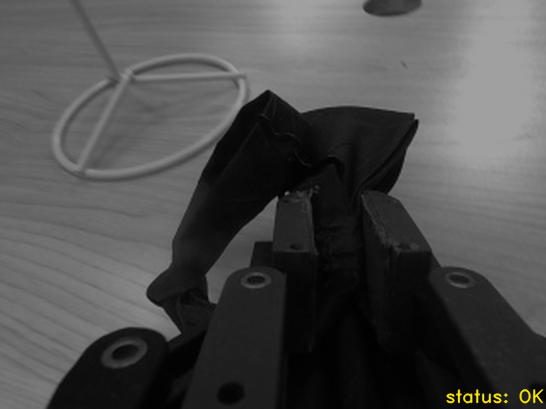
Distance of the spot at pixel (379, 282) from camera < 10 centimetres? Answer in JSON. {"answer": true}
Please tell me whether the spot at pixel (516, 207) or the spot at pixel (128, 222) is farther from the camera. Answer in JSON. {"answer": "spot at pixel (128, 222)"}
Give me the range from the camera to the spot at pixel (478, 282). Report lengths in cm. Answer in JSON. {"answer_cm": 6.4}
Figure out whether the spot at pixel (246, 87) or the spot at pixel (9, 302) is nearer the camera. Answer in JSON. {"answer": "spot at pixel (9, 302)"}
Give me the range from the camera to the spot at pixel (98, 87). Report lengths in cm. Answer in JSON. {"answer_cm": 30.0}
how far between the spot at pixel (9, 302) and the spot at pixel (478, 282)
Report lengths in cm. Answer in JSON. {"answer_cm": 20.3}
